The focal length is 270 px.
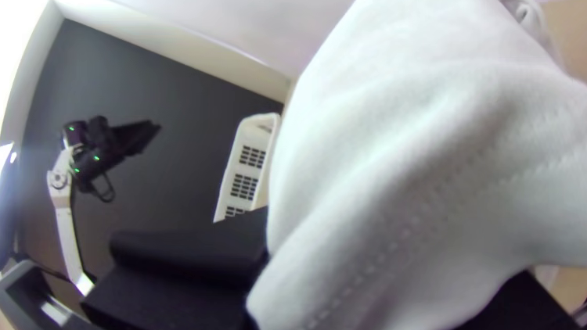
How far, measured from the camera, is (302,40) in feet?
2.611

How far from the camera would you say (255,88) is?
159.7 cm

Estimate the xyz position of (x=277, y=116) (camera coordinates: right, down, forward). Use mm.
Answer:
(-49, -142, 790)

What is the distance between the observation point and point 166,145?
1.509 metres

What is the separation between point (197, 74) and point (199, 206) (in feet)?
2.672

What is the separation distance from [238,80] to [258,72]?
0.309 metres

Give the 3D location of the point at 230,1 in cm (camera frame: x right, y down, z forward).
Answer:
(-20.0, -47.2, 67.3)

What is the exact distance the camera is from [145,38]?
1187 mm

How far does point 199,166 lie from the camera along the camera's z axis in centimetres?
160.8

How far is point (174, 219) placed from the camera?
59.84 inches

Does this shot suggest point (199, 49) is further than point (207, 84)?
No

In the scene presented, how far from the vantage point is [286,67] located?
1.084m

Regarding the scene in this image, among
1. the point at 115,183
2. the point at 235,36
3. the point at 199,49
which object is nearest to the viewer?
the point at 235,36

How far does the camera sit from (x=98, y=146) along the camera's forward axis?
0.413 m

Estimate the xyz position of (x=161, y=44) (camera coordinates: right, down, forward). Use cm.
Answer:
(-73.4, -62.1, 122.2)

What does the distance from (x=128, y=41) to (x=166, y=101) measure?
0.468 metres

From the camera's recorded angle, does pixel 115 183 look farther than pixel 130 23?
Yes

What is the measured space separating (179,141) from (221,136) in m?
0.274

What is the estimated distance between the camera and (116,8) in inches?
33.90

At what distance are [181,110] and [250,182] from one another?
736 mm

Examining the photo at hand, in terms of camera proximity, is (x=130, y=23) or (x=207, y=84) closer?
(x=130, y=23)

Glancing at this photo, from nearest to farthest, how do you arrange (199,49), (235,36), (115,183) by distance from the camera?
(235,36), (199,49), (115,183)

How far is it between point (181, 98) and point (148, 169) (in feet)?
1.570
